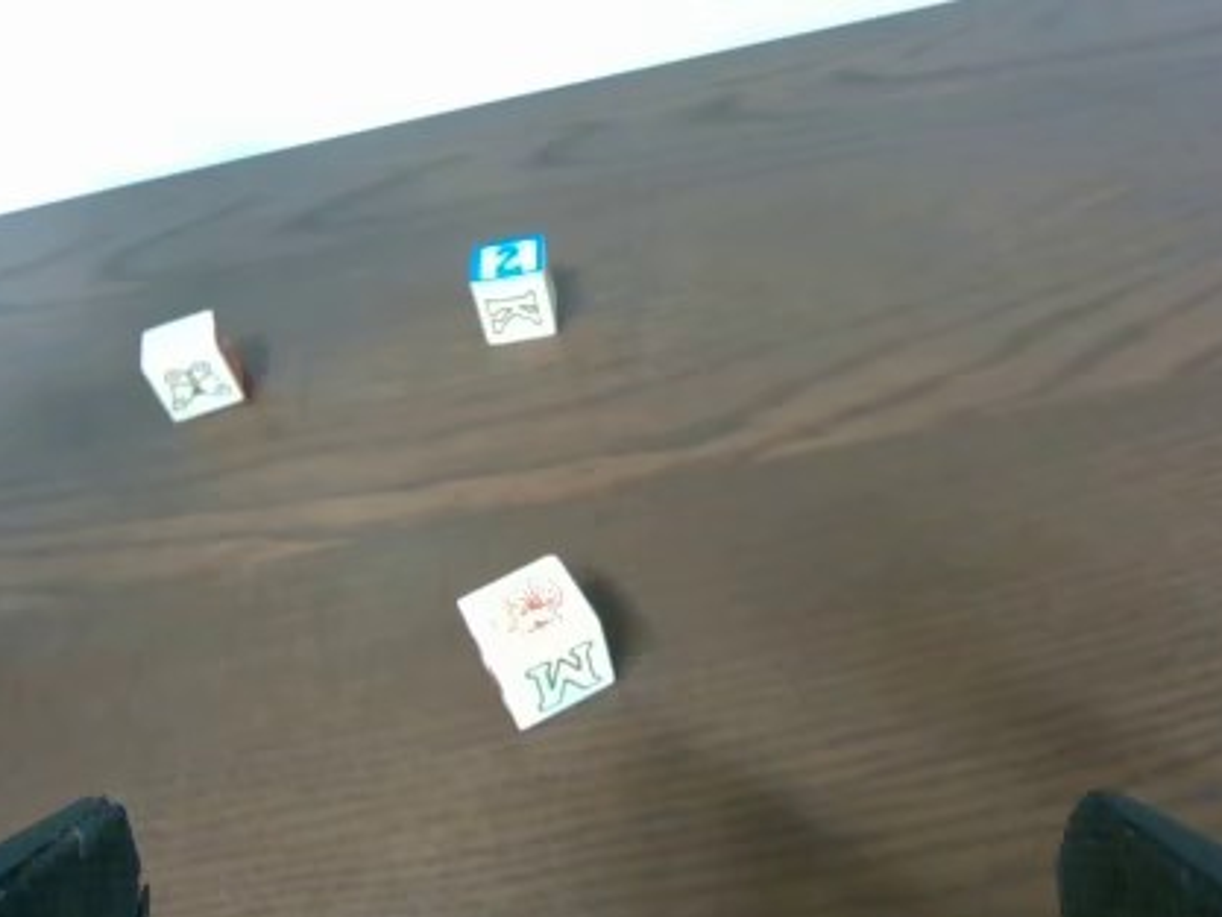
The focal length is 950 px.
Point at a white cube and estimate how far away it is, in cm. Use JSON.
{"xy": [514, 291], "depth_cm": 37.2}
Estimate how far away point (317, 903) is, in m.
0.238
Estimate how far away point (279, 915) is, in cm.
23.8
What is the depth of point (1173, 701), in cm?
23.7
